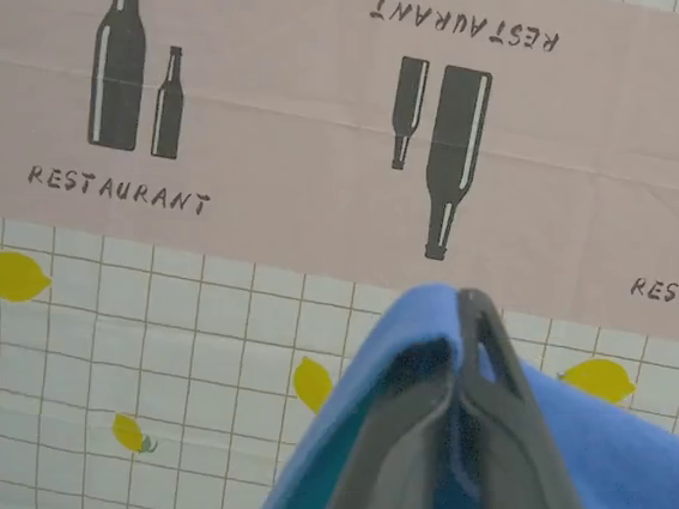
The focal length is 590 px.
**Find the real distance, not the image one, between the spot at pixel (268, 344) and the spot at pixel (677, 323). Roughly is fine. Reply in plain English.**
Straight-line distance, the spot at pixel (268, 344) to the spot at pixel (677, 323): 41 cm.

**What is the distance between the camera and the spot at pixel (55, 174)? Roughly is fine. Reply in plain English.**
Seen from the camera, the spot at pixel (55, 174) lies at a depth of 61 cm.

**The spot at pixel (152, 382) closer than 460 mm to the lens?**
no

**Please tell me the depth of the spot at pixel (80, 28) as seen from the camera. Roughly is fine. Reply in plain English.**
The spot at pixel (80, 28) lies at roughly 58 cm from the camera.

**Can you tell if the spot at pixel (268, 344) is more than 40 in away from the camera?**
no

